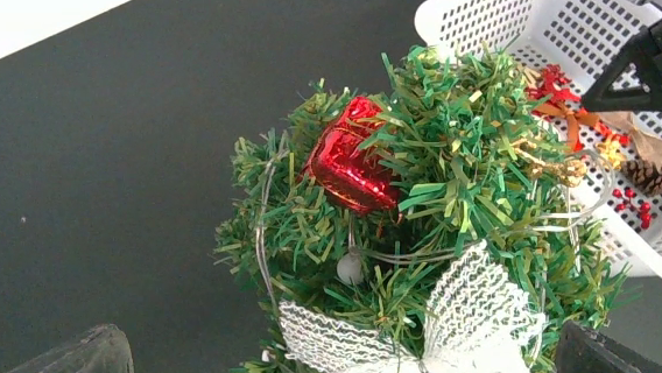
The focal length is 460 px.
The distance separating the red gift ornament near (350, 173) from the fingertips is 8.6 cm.
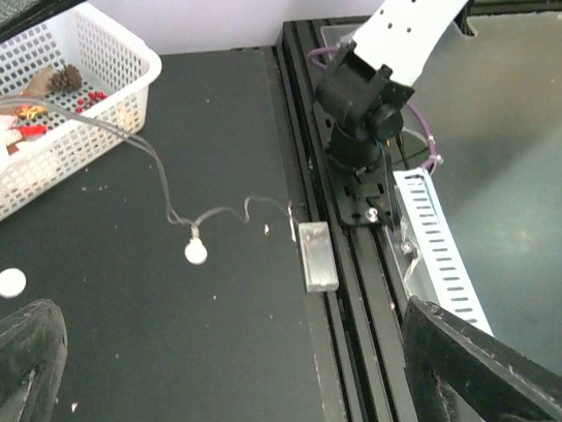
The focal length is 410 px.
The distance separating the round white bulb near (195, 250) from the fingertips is 35.9 cm.
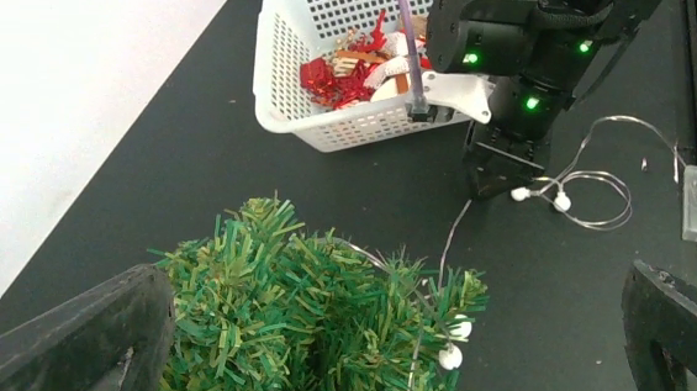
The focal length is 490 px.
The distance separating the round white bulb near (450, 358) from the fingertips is 25.0 cm.
